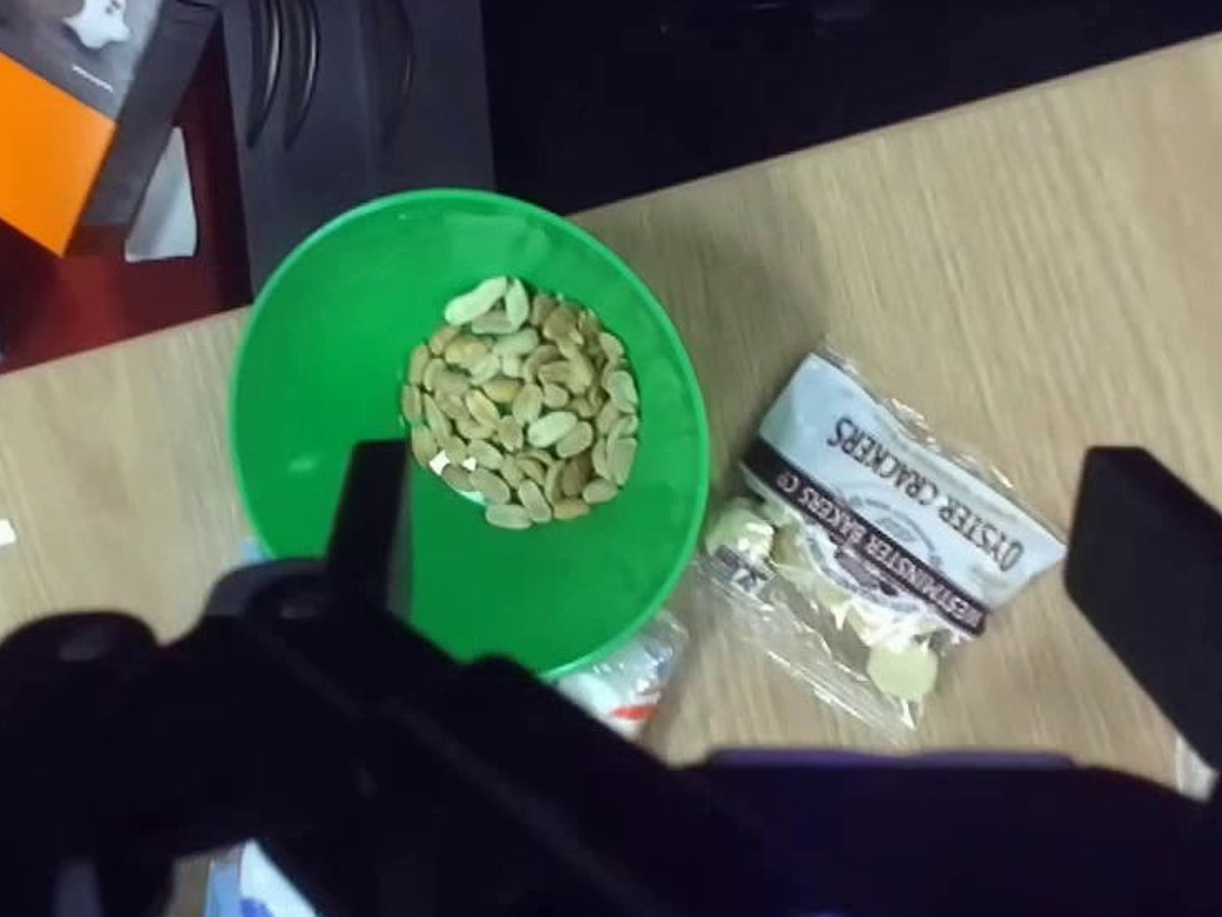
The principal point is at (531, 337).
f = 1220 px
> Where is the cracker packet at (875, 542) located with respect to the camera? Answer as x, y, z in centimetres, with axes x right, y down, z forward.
(11.8, 6.9, 41.0)
